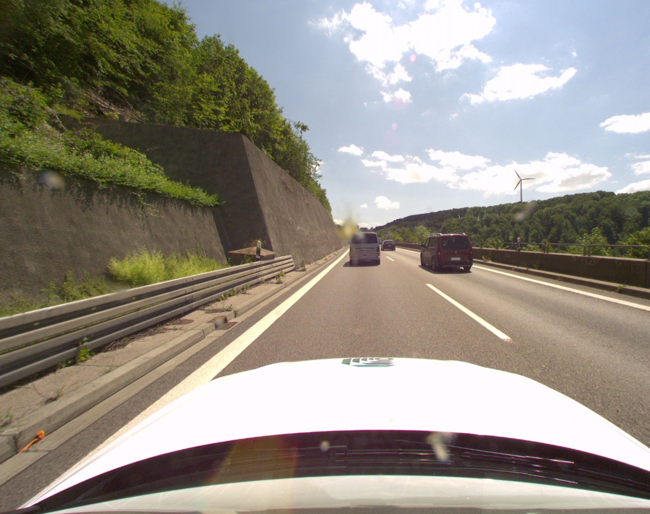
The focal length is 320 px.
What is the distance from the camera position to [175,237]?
934cm

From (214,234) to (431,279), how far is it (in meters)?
8.19

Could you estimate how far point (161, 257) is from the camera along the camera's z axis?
310 inches

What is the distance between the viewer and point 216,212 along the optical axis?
41.0 feet

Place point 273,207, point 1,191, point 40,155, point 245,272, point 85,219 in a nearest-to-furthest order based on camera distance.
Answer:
point 1,191
point 40,155
point 85,219
point 245,272
point 273,207

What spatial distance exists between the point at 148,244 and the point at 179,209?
2216 millimetres

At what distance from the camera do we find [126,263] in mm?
6955

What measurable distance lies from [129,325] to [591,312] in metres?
8.32

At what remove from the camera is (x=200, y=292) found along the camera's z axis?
22.1 ft

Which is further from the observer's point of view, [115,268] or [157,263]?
[157,263]

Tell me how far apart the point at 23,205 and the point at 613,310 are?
11089 mm

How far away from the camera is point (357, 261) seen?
59.2 ft

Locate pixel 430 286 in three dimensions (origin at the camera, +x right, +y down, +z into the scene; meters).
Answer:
(3.51, 0.95, 10.11)

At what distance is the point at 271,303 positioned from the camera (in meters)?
8.05

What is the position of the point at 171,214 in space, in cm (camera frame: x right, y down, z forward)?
(-426, -121, 952)

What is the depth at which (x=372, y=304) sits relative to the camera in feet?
24.5

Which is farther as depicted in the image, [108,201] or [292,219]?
[292,219]

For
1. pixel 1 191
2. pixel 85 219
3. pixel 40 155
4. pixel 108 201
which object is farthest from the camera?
pixel 108 201

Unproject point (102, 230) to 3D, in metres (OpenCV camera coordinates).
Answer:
(-4.41, -0.56, 6.99)

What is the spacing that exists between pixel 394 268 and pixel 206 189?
9.52 metres

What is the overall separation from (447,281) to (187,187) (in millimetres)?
9305

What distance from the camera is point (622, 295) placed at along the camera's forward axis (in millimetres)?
7346

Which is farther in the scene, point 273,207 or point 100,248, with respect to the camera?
point 273,207
